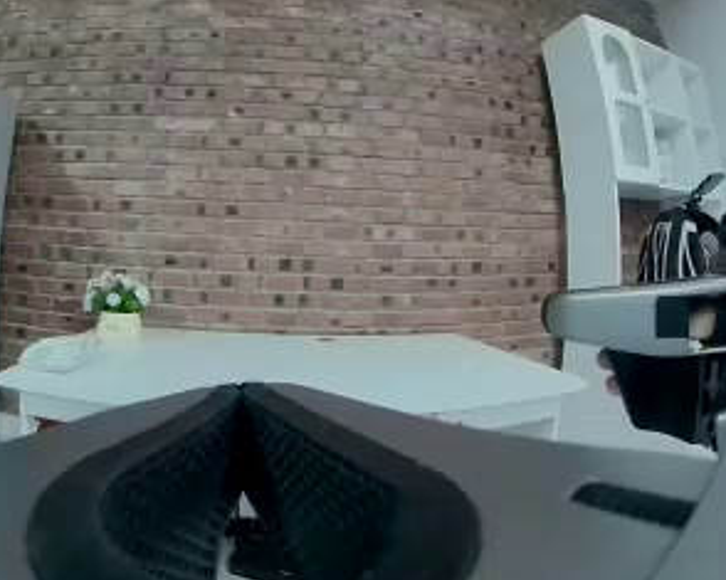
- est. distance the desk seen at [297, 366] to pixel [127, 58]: 116.5 cm
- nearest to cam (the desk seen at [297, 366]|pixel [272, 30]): the desk seen at [297, 366]
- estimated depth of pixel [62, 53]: 83.6 cm
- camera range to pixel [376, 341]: 125.5 cm
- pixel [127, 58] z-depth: 93.3 cm
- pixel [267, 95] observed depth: 113.3 cm
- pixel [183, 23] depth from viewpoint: 99.0 cm
